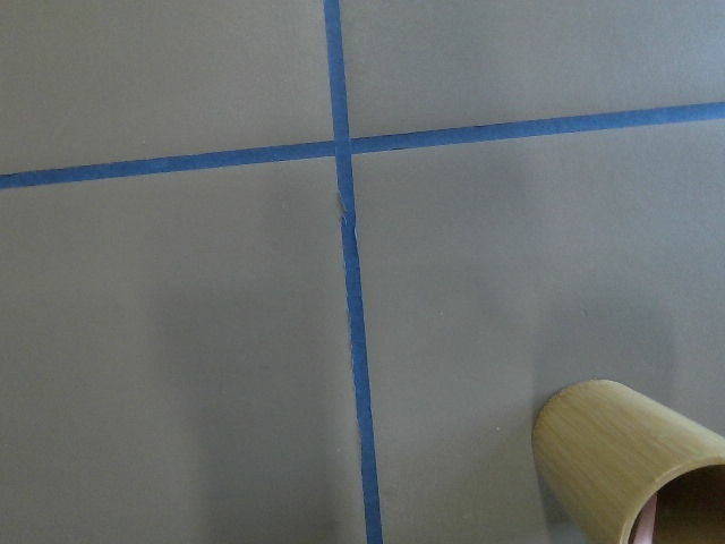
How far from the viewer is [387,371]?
0.337 metres

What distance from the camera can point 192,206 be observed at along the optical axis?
1.124 feet

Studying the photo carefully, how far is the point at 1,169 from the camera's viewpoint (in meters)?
0.349

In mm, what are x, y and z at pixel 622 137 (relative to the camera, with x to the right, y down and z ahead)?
(162, -83, 329)

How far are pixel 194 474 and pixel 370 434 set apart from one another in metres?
0.119

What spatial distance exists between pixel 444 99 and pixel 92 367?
290mm

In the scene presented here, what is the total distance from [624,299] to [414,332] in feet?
0.438

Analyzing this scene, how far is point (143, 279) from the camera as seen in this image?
0.345 m

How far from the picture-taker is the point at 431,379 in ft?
1.101

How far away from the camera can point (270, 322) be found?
0.340 metres

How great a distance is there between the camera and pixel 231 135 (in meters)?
0.341

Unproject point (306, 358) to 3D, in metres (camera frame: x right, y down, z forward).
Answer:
(-0.037, 0.057, 0.339)

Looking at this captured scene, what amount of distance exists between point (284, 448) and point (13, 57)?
31.7 centimetres

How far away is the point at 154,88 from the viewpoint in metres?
0.344

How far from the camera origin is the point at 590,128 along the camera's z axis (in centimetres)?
33.0

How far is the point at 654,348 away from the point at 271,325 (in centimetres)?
24.3

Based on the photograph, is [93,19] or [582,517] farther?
[93,19]

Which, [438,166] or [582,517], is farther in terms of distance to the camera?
[438,166]

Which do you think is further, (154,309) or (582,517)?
(154,309)

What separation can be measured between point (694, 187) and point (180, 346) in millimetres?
343

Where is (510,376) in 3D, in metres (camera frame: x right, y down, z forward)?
(0.093, 0.068, 0.333)
